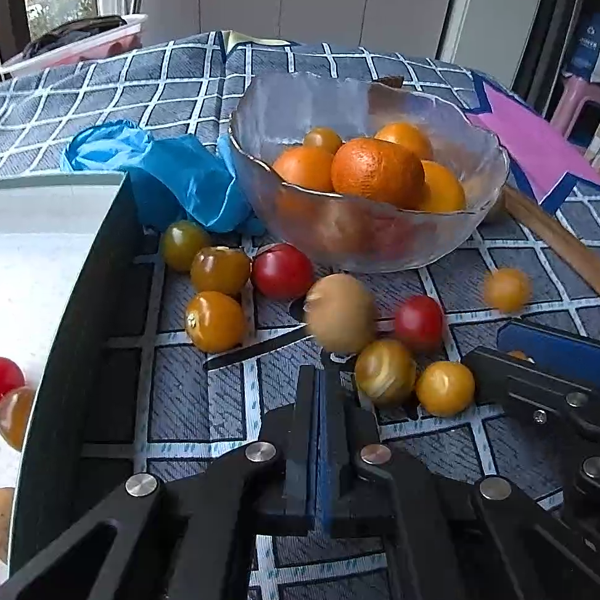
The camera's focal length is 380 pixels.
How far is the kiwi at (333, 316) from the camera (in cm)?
11.1
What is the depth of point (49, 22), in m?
0.782
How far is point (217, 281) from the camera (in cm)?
13.5
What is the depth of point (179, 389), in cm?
12.2
